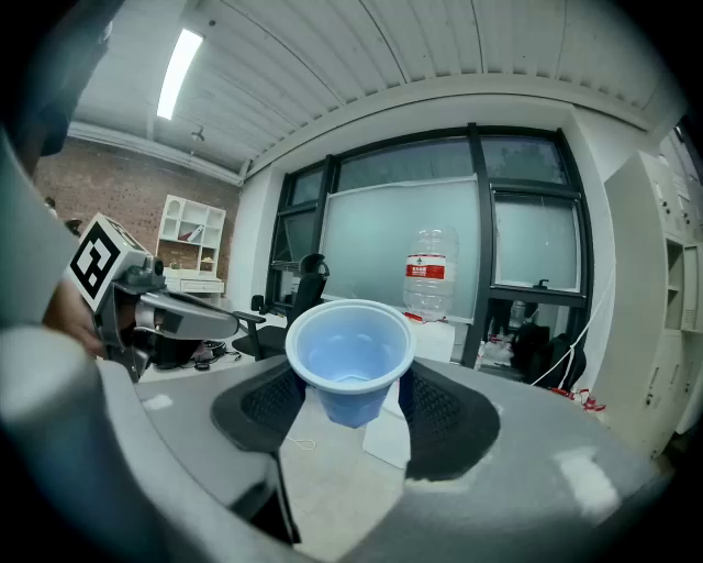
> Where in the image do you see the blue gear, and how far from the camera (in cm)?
There isn't a blue gear in this view.
